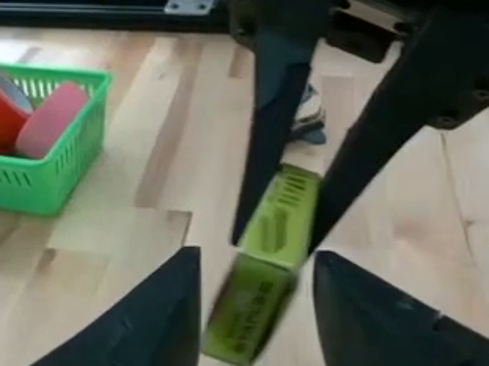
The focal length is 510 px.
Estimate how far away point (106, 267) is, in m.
0.31
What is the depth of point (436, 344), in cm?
6.5
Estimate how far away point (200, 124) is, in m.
0.42
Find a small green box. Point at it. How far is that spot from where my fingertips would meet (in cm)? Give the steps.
Where the fingertips would meet: at (258, 270), depth ≈ 11.0 cm
Small green box: at (263, 259), depth ≈ 10.2 cm
Ahead = object depth - fingertip depth = 10.2 - 11.0 = -0.8 cm
Right of the fingertips ≈ 0.0 cm
Down from the fingertips ≈ -0.3 cm
Straight-line distance = sqrt(ahead^2 + right^2 + down^2) = sqrt((-0.8)^2 + 0.0^2 + (-0.3)^2) = 0.9 cm
